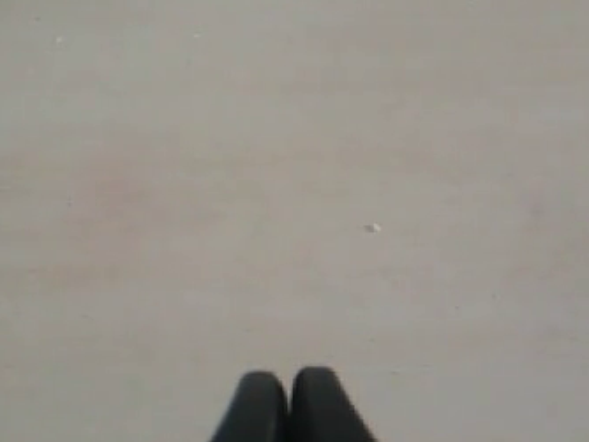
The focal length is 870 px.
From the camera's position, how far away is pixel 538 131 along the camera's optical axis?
1.592 ft

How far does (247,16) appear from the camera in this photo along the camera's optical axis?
603 mm

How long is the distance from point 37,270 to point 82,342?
0.052 meters

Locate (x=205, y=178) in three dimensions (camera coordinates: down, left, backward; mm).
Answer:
(-22, 46, -448)

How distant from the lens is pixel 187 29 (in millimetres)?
584

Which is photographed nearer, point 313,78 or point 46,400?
point 46,400

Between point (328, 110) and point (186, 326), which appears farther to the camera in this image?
point (328, 110)

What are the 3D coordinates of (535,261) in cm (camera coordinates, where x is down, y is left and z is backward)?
(1.8, -10.9, -39.7)

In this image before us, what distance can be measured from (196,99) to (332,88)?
0.082 meters

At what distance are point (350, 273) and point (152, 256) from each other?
0.299 feet

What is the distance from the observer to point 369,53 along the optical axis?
1.834 feet

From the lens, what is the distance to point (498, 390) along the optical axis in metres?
0.337

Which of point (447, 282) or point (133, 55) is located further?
point (133, 55)

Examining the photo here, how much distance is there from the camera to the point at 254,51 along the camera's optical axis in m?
0.560

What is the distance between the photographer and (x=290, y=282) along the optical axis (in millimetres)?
385

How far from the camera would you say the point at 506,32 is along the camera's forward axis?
23.07 inches

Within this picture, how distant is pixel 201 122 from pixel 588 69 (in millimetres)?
245

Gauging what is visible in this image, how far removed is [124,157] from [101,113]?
0.161ft

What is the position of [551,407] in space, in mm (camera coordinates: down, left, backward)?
(70, -96, -331)

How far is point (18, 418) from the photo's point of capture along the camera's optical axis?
0.327m

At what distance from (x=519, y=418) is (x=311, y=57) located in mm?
298
